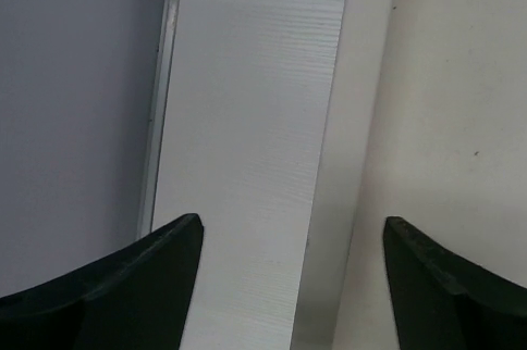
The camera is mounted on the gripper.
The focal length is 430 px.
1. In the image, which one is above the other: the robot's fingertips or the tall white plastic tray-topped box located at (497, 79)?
The tall white plastic tray-topped box located at (497, 79).
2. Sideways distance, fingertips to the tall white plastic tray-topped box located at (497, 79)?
0.077 m to the right.
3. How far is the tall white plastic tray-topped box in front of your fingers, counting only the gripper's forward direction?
0.048 m.
